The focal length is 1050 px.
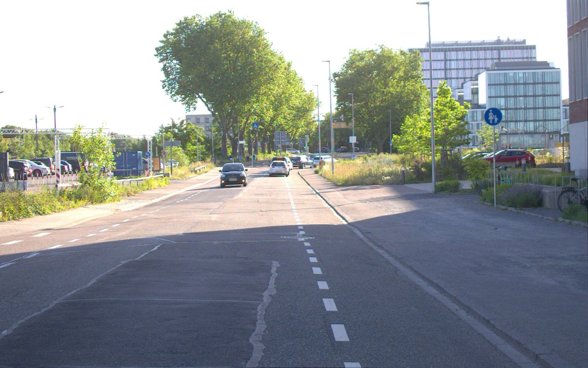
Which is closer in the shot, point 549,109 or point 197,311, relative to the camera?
point 197,311

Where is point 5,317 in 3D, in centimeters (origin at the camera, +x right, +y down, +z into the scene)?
(-298, 141, 1091)

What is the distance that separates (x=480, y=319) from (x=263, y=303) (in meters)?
2.42

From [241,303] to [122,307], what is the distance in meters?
1.32

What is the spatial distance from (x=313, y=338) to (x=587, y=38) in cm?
3952

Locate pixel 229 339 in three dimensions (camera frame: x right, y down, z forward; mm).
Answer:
(-554, 1396, 9288)

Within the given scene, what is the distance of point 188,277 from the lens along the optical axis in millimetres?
14172

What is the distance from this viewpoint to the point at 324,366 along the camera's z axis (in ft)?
26.9

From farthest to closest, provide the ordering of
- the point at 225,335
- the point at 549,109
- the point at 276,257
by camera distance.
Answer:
the point at 549,109
the point at 276,257
the point at 225,335

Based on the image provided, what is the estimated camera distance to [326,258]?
61.3 feet

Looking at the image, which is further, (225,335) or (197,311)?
(197,311)

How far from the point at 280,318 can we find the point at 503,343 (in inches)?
92.3

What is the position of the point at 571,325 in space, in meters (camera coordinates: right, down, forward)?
(2.67, 1.38, 10.06)

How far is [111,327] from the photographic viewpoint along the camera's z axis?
9836 millimetres

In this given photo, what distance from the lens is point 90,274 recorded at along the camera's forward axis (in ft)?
49.9

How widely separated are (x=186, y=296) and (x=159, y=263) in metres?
4.26

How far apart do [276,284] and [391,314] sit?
2.81 meters

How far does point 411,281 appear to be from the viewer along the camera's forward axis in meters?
15.3

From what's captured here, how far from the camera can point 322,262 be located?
690 inches

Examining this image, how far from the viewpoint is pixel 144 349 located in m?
8.65

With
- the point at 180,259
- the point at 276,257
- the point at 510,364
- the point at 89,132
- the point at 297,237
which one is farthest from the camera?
the point at 89,132

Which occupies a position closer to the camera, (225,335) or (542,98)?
(225,335)

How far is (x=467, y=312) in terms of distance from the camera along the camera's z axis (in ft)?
39.0
